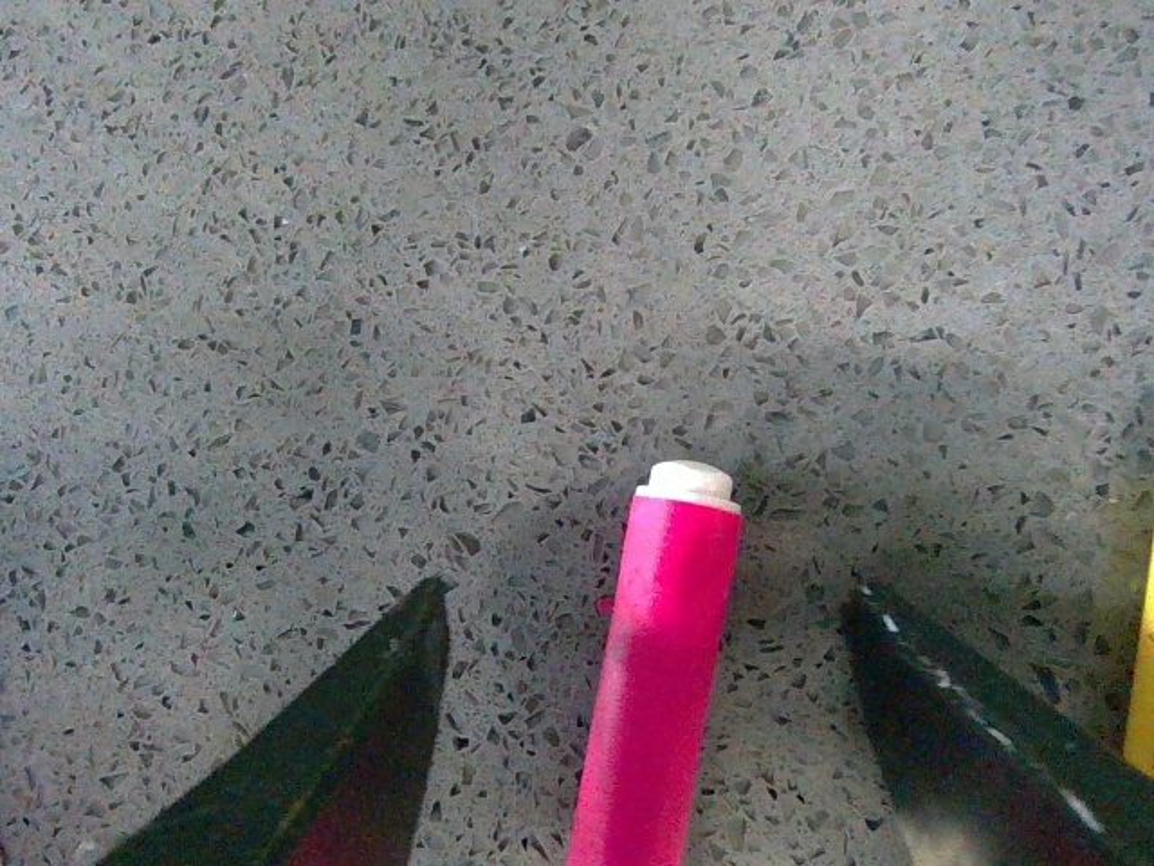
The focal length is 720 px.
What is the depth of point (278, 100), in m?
0.129
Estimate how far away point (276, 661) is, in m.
0.115
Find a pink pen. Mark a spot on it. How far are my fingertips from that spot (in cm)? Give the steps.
Where the fingertips would meet: at (634, 603), depth ≈ 10.0 cm
Pink pen: at (635, 801), depth ≈ 8.7 cm
Ahead = object depth − fingertip depth = 8.7 − 10.0 = -1.3 cm
Right of the fingertips ≈ -0.1 cm
Down from the fingertips ≈ 2.2 cm
Total distance = √(ahead² + right² + down²) = √((-1.3)² + (-0.1)² + 2.2²) = 2.6 cm
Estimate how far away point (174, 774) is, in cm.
11.5
